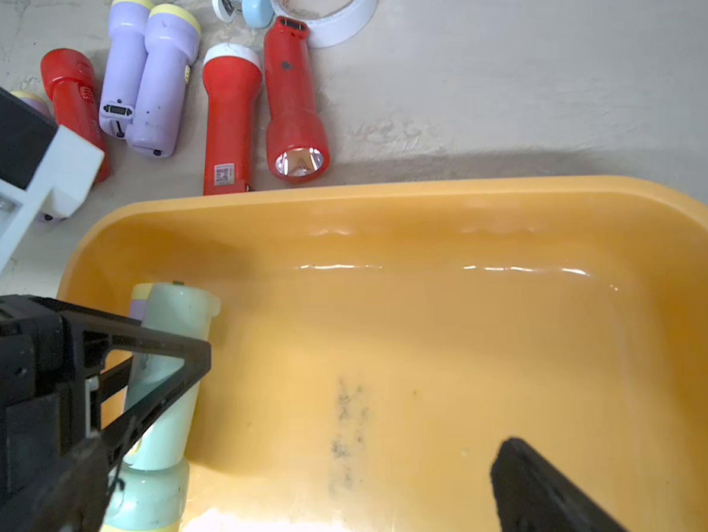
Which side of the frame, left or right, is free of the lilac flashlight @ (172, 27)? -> right
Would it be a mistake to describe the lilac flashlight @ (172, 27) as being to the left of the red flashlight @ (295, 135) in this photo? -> no
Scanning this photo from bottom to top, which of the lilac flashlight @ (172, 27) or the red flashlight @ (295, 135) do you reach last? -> the lilac flashlight
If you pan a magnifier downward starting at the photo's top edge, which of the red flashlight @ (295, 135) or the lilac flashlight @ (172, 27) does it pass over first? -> the lilac flashlight
